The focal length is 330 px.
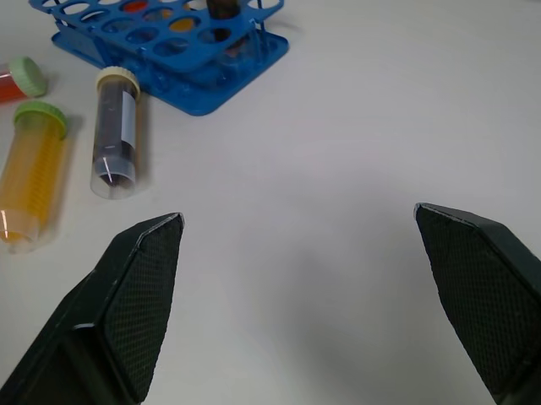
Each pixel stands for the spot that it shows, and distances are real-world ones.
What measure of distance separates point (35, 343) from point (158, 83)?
0.27m

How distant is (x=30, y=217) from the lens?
0.20m

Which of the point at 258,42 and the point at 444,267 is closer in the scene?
the point at 444,267

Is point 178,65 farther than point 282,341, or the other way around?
point 178,65

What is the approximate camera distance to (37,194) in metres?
0.21

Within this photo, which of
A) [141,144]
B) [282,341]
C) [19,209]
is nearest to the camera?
[282,341]

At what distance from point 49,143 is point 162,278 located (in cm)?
22.0

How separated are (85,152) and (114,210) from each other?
7.6cm

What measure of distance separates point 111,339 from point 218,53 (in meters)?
0.24

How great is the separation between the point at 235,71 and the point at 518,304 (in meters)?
0.28

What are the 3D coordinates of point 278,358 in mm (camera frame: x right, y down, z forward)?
(6, 72, 153)

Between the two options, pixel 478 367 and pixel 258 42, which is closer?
pixel 478 367

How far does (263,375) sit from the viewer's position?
0.488 feet

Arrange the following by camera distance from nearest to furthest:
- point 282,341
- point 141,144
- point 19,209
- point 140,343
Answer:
point 140,343
point 282,341
point 19,209
point 141,144

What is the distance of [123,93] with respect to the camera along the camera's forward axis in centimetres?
26.4

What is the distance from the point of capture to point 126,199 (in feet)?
0.76

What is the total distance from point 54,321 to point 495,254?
8.4 centimetres

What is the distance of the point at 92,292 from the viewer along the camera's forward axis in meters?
0.06

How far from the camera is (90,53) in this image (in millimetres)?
327

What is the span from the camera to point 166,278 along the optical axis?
0.278 feet

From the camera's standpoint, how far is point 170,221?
91mm

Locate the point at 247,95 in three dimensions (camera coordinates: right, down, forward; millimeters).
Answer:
(-15, -92, 287)

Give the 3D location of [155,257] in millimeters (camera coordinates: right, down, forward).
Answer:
(-25, 13, 78)
